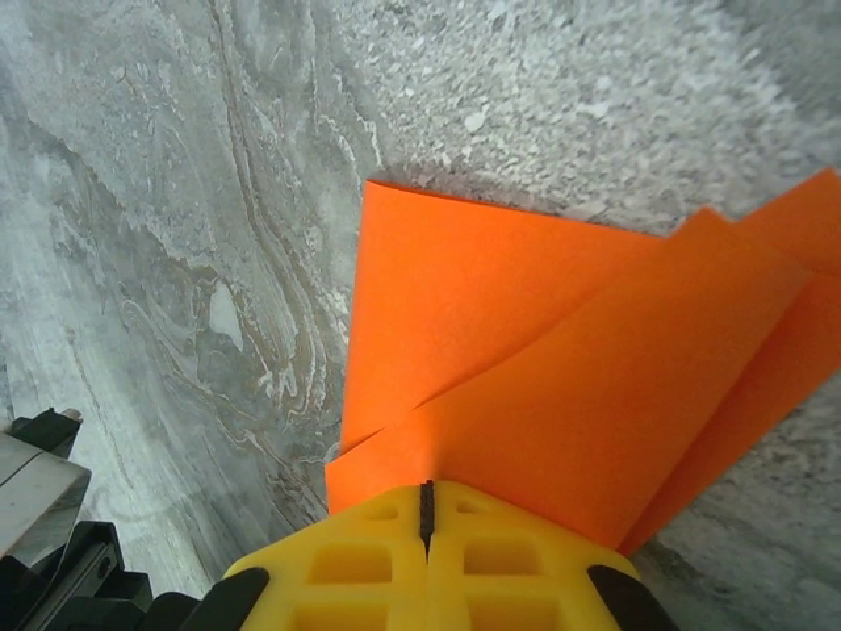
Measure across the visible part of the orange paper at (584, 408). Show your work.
True size ≈ 4.3 cm
Endpoints: (584, 224), (584, 533)
Size in pixels = 533 − 224 = 309 px
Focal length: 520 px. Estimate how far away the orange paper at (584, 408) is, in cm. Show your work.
Depth = focal length × true size / size in pixels = 520 × 4.3 / 309 = 7.2 cm
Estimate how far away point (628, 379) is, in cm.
6.3
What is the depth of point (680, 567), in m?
0.067
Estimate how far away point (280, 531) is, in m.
0.147
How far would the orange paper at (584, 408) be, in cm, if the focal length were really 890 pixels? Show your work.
Depth = focal length × true size / size in pixels = 890 × 4.3 / 309 = 12.4 cm
